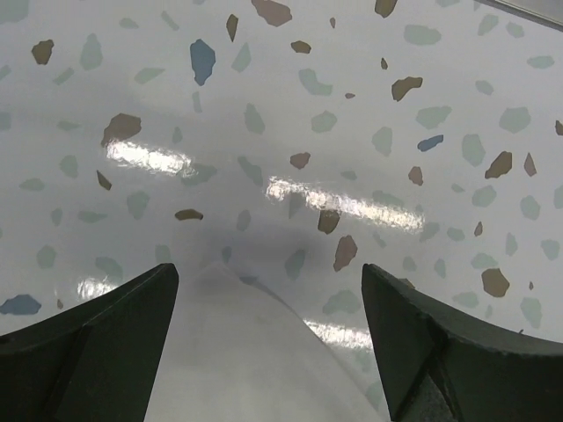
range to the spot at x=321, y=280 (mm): 192
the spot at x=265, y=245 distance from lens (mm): 185
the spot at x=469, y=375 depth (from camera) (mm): 64
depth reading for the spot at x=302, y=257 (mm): 189
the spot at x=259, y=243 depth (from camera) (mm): 185
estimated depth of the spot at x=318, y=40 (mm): 177
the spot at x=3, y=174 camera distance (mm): 165
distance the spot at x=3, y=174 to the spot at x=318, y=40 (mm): 170
